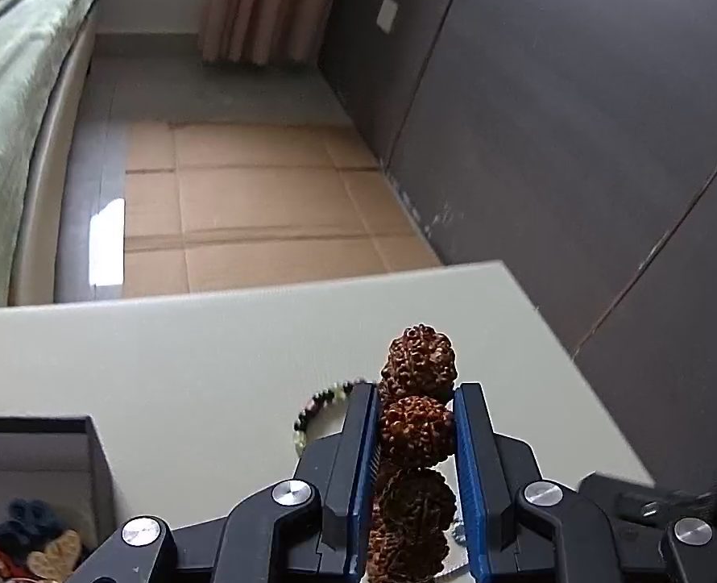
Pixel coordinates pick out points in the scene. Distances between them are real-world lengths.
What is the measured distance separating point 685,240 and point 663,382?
0.21m

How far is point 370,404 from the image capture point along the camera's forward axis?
11.3cm

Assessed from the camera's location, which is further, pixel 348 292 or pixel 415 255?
pixel 415 255

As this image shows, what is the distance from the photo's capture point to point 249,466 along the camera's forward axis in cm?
25.9

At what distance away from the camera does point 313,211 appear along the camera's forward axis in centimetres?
114.4

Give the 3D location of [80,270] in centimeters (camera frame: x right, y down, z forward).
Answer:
(-54.0, -3.4, 85.1)

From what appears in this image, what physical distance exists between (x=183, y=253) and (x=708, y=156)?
0.93 m

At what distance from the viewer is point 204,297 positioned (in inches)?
12.97

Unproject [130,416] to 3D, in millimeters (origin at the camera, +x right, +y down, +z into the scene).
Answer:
(-131, 71, 257)

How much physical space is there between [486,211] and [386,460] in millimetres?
915

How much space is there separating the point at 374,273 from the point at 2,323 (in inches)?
32.94

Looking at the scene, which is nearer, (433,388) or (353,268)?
(433,388)

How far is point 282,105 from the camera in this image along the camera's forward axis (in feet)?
4.80

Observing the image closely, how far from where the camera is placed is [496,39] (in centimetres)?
87.4

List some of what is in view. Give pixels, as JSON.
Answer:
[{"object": "brown seed-bead bracelet", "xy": [414, 464]}]

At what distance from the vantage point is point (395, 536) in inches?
4.39

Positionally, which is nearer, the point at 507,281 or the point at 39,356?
the point at 39,356

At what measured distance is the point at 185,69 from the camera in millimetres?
1474
